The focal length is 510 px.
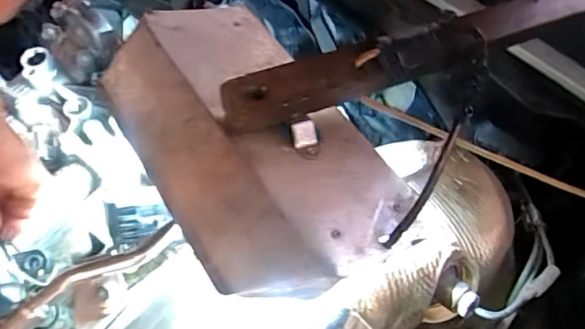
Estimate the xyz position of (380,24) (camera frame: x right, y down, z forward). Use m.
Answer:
(0.104, -0.165, 0.590)

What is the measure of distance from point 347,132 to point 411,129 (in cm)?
35.4

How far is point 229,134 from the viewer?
298 mm

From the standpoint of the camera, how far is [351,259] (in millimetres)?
265

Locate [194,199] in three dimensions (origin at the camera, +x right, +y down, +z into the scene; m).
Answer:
(-0.056, 0.020, 0.290)

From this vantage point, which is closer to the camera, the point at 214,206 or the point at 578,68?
the point at 214,206

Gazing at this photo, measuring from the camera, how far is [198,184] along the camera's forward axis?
293mm

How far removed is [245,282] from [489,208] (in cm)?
23.4

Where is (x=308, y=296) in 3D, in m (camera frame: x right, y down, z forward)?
(0.008, 0.067, 0.259)

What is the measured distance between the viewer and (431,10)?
21.13 inches

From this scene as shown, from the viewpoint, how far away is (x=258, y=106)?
0.962ft

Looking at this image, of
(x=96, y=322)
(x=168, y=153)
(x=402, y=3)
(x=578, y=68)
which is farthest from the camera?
(x=402, y=3)

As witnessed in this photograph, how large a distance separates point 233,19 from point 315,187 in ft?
0.563

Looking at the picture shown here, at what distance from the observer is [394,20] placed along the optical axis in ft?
1.898

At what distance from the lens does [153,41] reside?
1.127 ft

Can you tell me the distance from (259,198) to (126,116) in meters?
0.109

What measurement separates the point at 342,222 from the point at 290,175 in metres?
0.041

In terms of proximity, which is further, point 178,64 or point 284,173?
point 178,64

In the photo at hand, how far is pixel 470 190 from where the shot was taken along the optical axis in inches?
16.06

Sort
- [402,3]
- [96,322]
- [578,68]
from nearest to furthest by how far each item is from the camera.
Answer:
[96,322] → [578,68] → [402,3]

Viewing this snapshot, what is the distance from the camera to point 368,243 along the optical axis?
0.899 ft

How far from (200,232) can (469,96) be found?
14.90 inches

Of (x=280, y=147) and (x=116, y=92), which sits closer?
(x=280, y=147)
